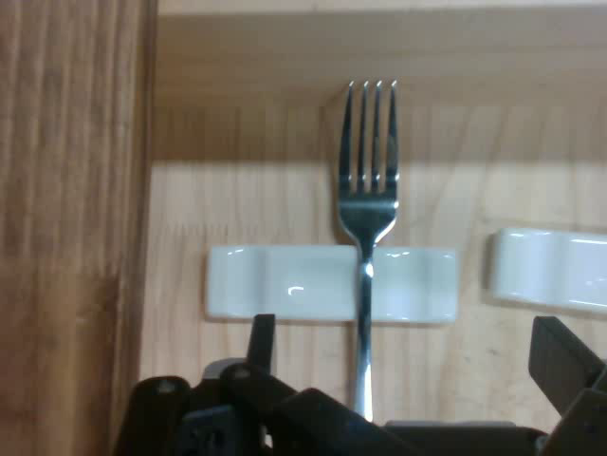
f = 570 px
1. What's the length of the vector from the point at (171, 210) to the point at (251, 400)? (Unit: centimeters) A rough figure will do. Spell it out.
Nineteen centimetres.
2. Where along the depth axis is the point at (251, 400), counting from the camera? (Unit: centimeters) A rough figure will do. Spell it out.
Twelve centimetres.
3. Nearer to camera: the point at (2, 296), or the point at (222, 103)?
The point at (2, 296).
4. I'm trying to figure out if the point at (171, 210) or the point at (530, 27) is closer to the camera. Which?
The point at (530, 27).
